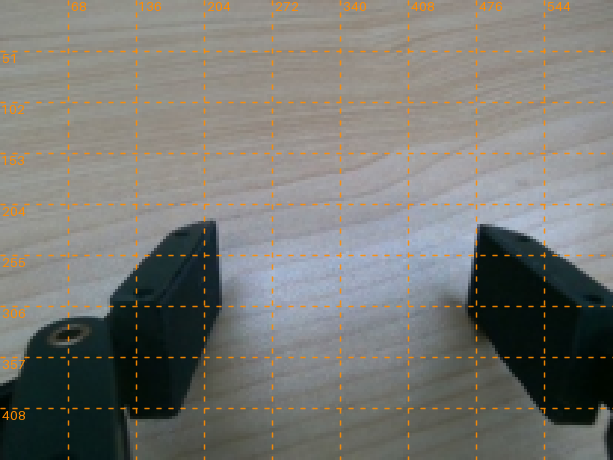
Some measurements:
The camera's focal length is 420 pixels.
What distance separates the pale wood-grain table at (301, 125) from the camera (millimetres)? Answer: Somewhere near 139 millimetres.
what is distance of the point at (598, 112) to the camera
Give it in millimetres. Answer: 144 millimetres.
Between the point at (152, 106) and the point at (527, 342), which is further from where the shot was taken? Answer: It's the point at (152, 106).
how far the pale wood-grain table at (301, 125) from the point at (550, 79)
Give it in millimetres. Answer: About 94 millimetres apart.
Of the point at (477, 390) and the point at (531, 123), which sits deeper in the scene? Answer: My answer is the point at (531, 123).
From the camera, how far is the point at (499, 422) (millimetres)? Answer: Approximately 96 millimetres.
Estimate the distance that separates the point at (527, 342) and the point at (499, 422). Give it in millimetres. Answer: Best guess: 35 millimetres.
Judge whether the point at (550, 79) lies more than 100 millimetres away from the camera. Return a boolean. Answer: True
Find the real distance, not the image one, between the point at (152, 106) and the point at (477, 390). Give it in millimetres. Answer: Close to 132 millimetres.
